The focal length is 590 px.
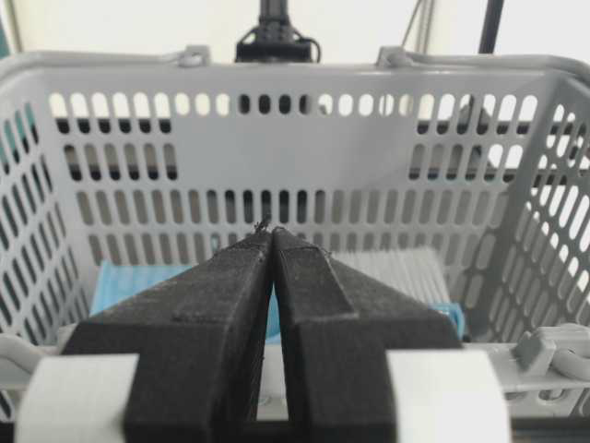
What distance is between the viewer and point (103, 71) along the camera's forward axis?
41.8 centimetres

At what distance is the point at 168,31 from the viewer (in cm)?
105.0

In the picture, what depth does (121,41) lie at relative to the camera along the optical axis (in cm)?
105.9

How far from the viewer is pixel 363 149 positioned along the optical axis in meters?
0.479
